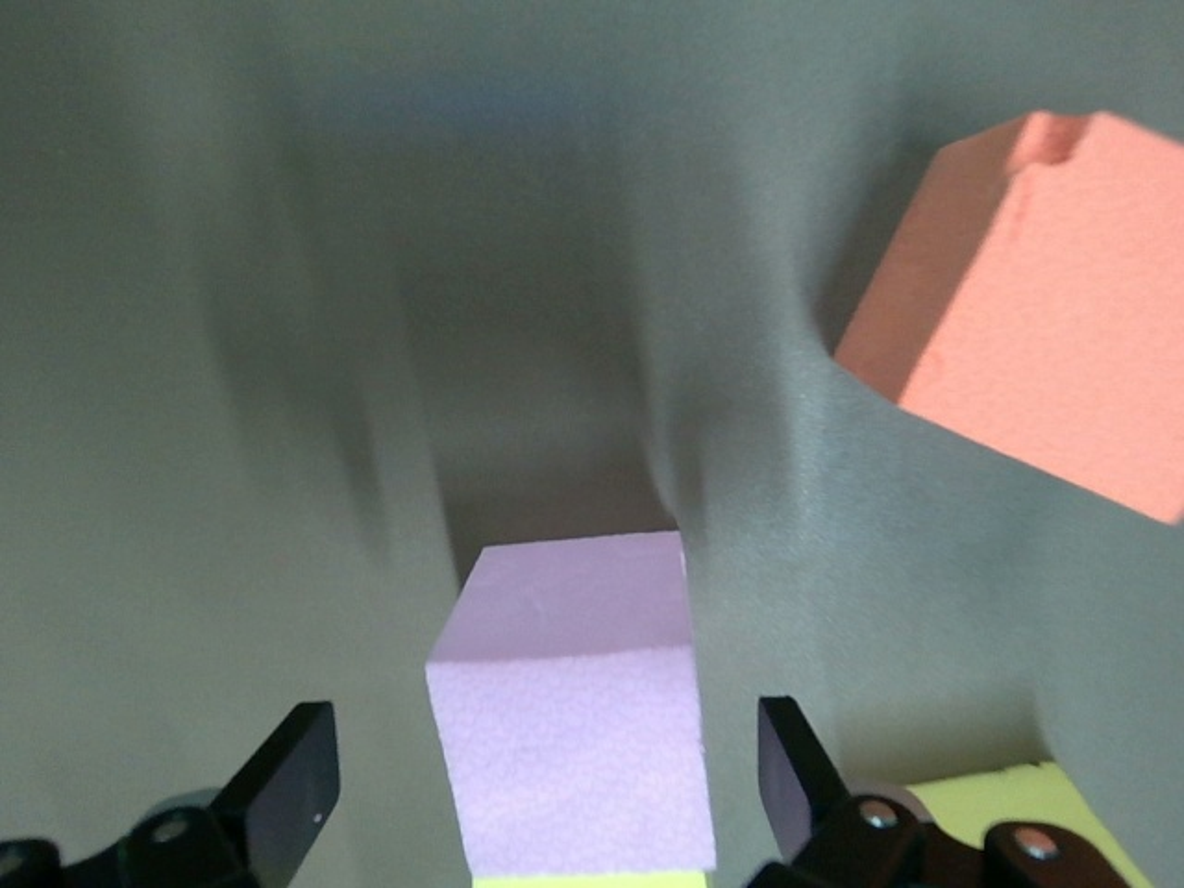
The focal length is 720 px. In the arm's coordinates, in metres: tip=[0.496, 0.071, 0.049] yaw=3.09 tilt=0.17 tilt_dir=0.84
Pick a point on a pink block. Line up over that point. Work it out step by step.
Pink block: pixel (576, 722)
Going straight down, the gripper lands at: (549, 707)
Gap right in the picture ≈ 0.008 m
Gap up in the picture ≈ 0.005 m (measured parallel to the ground, though from here the point appears below the landing spot)
Picture right, in the arm's axes = (cos(yaw), sin(yaw)) = (cos(3.09), sin(3.09)) = (-0.999, 0.052)
Picture up, in the arm's axes = (-sin(yaw), cos(yaw)) = (-0.052, -0.999)
Move = gap right × picture right + gap up × picture up = 0.008 × (-0.999, 0.052) + 0.005 × (-0.052, -0.999) = (-0.008, -0.005) m
Target = tip + move = (0.496, 0.071) + (-0.008, -0.005) = (0.488, 0.066) m
Distance to move = √((-0.008)² + (-0.005)²) = 0.009 m
Lined up before the move (within 0.02 m)? 0.009 < 0.02, so yes
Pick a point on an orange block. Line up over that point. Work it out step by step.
Orange block: pixel (1035, 343)
Going straight down, the gripper lands at: (549, 707)
Gap right in the picture ≈ 0.093 m
Gap up in the picture ≈ 0.084 m
Picture right, in the arm's axes = (cos(yaw), sin(yaw)) = (cos(3.09), sin(3.09)) = (-0.999, 0.052)
Picture up, in the arm's axes = (-sin(yaw), cos(yaw)) = (-0.052, -0.999)
Move = gap right × picture right + gap up × picture up = 0.093 × (-0.999, 0.052) + 0.084 × (-0.052, -0.999) = (-0.097, -0.079) m
Target = tip + move = (0.496, 0.071) + (-0.097, -0.079) = (0.399, -0.008) m
Distance to move = √((-0.097)² + (-0.079)²) = 0.125 m
Lined up before the move (within 0.02 m)? 0.125 ≥ 0.02, so no
